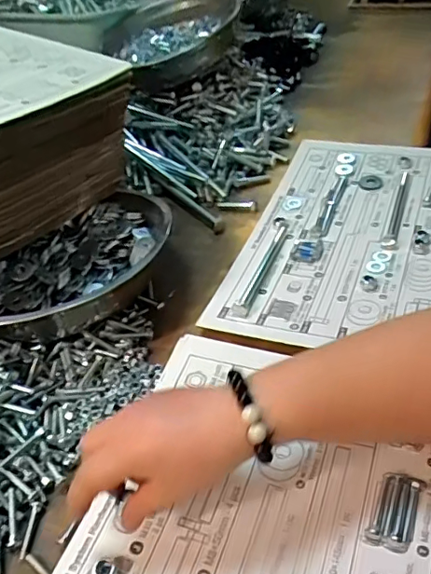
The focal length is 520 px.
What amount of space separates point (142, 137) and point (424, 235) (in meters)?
0.425

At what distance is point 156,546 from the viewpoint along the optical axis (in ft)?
1.103

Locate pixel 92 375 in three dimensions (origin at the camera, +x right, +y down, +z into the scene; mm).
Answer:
(-113, 83, 486)

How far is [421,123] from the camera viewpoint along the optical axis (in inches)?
35.06

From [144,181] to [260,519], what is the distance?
503 mm

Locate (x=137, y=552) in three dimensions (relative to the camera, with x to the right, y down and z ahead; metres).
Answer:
(-0.052, 0.175, 0.334)

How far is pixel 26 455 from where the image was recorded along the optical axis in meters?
0.424

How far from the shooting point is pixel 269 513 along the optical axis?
340 millimetres

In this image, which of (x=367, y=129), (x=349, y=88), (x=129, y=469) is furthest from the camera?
(x=349, y=88)

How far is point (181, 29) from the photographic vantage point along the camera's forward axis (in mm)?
889

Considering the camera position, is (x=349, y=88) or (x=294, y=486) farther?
(x=349, y=88)

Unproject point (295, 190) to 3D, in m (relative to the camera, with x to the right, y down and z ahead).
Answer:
(0.106, -0.127, 0.697)

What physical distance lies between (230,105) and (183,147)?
0.107 meters

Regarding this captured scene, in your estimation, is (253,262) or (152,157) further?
(152,157)

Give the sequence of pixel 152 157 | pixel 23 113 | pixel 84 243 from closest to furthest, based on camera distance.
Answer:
pixel 23 113
pixel 84 243
pixel 152 157

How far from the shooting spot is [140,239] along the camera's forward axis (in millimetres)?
594

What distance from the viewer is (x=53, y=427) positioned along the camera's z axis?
446 mm

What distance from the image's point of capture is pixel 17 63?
57.4 cm

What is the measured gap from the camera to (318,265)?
1.870ft

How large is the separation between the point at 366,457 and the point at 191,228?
1.276 ft

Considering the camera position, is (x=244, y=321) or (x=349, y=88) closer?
(x=244, y=321)

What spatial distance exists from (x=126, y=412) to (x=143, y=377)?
0.174 m

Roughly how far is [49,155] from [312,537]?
0.426 m
